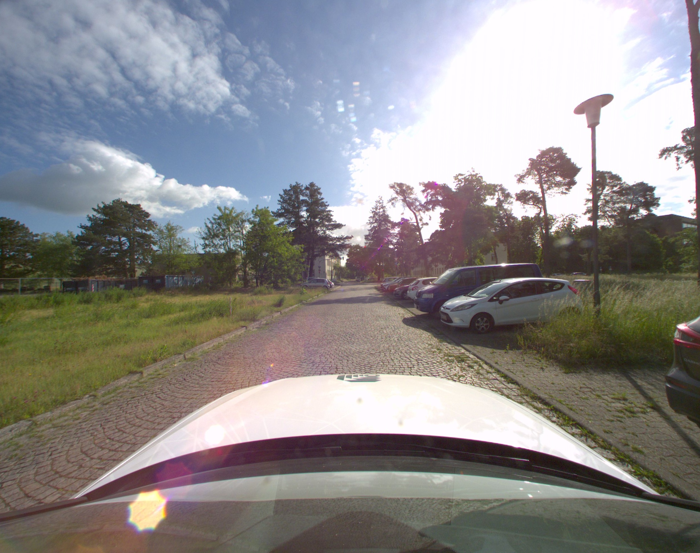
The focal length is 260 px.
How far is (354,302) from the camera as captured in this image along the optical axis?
52.1ft

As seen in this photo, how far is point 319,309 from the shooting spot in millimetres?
12992

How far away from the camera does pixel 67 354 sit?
5.44m

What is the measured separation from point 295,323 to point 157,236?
62116mm

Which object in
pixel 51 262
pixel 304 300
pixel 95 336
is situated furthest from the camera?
pixel 51 262

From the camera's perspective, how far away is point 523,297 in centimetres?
729

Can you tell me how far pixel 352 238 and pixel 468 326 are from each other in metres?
48.6

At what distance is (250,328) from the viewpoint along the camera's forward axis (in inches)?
344

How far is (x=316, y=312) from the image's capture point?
11.6 meters

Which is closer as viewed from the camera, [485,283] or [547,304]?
[547,304]

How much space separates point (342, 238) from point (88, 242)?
46.5 metres

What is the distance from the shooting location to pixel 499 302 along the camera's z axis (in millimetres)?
7266

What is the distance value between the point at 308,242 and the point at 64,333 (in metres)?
43.0

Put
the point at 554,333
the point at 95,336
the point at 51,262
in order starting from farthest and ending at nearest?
the point at 51,262, the point at 95,336, the point at 554,333

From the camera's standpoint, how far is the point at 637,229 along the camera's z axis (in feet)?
145

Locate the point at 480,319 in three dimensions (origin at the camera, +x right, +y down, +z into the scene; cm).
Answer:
(348, 121, 725)

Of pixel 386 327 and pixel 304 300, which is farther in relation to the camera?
pixel 304 300

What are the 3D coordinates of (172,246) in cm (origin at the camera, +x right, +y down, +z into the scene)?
(-3929, -604, 5649)

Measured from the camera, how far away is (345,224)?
55.3 m

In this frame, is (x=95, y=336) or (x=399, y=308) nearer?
(x=95, y=336)

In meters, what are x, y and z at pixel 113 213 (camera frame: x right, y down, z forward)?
(-48.38, -12.13, 52.57)

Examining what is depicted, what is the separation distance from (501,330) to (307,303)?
11762 millimetres

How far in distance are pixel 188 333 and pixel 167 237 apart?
197 feet
